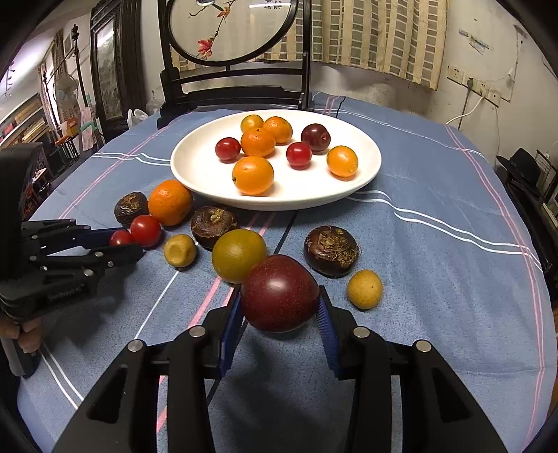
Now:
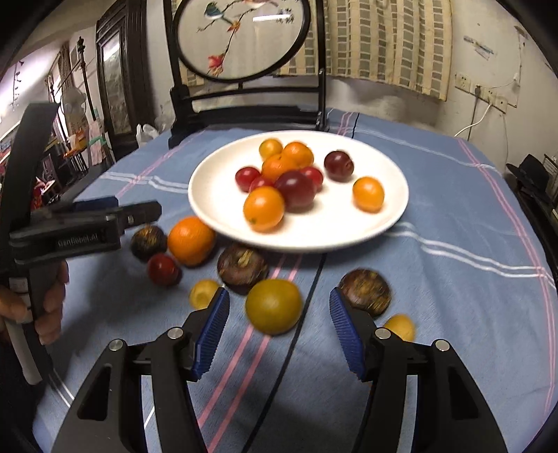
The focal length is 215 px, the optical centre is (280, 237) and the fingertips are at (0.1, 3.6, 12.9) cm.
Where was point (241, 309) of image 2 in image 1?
[209, 260]
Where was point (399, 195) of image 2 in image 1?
[372, 164]
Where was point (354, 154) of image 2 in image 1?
[331, 128]
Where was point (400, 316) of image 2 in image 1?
[367, 272]
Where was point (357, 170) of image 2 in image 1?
[333, 142]
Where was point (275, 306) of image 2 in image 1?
[239, 254]
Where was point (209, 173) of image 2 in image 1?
[191, 144]
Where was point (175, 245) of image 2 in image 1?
[153, 204]
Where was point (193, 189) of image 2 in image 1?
[175, 158]
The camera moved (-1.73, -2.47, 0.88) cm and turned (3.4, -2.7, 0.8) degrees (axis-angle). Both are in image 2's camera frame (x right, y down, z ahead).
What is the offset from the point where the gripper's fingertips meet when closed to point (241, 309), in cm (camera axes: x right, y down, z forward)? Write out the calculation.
Same point in image 1: (209, 260)
Lens distortion: small
Corrected for the turn = (209, 260) rotated by (-3.4, 2.7, -0.8) degrees = (220, 273)
Shift in y = 273 − 309 = -36 px
Pixels from centre = 273 − 237 = 36 px
Depth = (focal length × move down − pixels from centre × move ahead) ÷ shift = (215 × (-2.47) − 36 × 0.88) ÷ (-36) = (-531.05 − 31.68) ÷ (-36) = -562.73 ÷ (-36) = 15.6 cm
Right of the camera ≈ -3.0 cm
Down from the camera ≈ 5.5 cm
Offset = (right, down, depth) − fingertips = (-3.0, 5.5, 15.6) − (0.1, 3.6, 12.9) = (-3.1, 1.9, 2.7) cm
If I closed now, would that point be between the fingertips? no
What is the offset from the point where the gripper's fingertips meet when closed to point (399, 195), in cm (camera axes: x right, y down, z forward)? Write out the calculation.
Same point in image 1: (372, 164)
Lens distortion: too large to triangulate
Depth ≈ 20.1 cm
Right of the camera ≈ 12.7 cm
Down from the camera ≈ -4.4 cm
Offset = (right, down, depth) − fingertips = (12.7, -4.4, 20.1) − (0.1, 3.6, 12.9) = (12.6, -8.0, 7.2) cm
If I closed now, would that point be between the fingertips? no
